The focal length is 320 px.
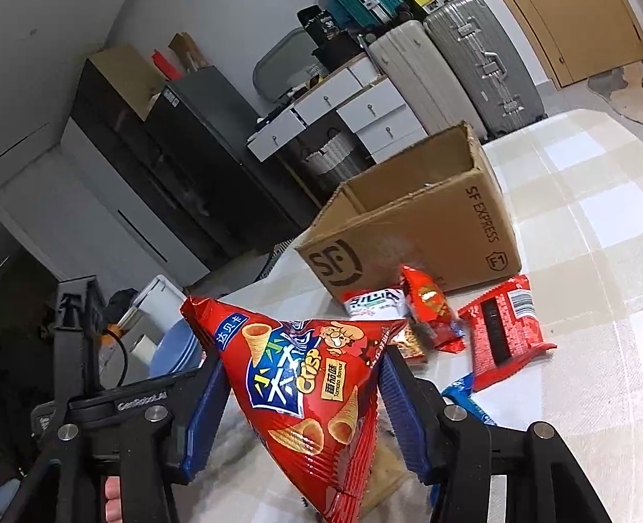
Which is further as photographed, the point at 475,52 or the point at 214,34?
the point at 214,34

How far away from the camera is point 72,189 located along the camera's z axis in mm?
2632

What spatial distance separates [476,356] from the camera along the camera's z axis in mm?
193

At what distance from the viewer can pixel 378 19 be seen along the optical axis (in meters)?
1.20

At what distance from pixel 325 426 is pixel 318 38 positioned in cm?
179.4

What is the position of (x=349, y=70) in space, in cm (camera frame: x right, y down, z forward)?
(15.5, -96.9, 139.8)

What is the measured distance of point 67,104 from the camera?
6.667ft

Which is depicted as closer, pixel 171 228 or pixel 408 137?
pixel 408 137

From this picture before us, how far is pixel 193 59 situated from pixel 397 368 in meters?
2.59

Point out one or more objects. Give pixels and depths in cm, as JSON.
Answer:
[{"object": "box", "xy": [414, 226], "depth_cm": 24.4}, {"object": "red cone-crisp bag", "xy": [306, 397], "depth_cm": 8.9}]

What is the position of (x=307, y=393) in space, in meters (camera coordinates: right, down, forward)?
(-0.004, 0.040, 0.090)

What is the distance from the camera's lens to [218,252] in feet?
9.32

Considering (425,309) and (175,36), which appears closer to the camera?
(425,309)

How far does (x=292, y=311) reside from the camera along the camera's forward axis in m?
0.46

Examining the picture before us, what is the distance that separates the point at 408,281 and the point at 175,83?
216.5cm

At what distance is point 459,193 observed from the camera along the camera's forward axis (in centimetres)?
21.0

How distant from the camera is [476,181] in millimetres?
200

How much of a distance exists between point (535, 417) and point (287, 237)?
220.8cm
